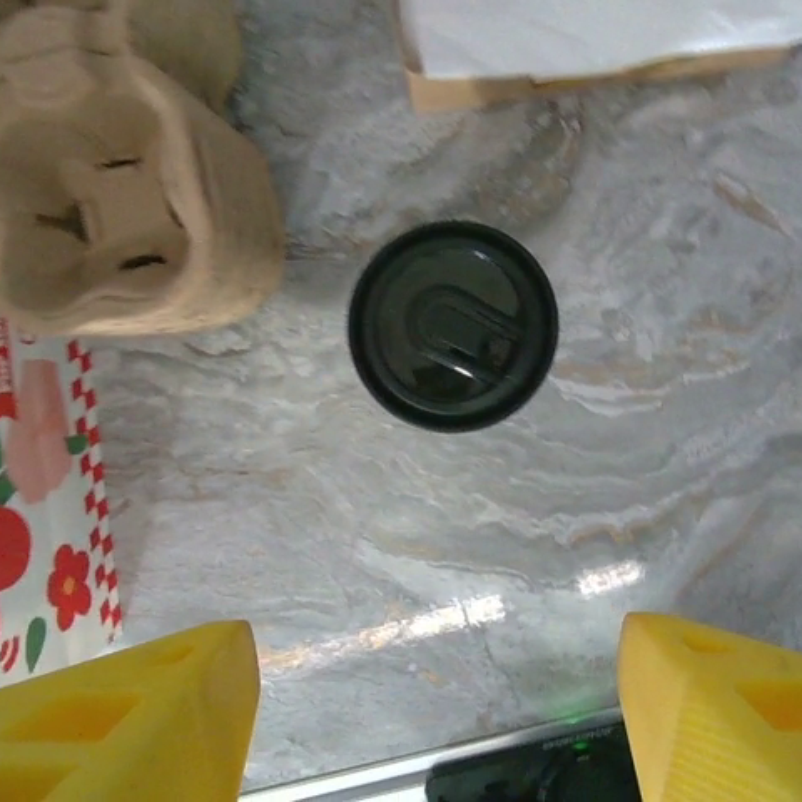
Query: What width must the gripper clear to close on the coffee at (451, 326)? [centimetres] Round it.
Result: 9 cm
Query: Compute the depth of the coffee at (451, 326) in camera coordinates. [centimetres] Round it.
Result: 26 cm
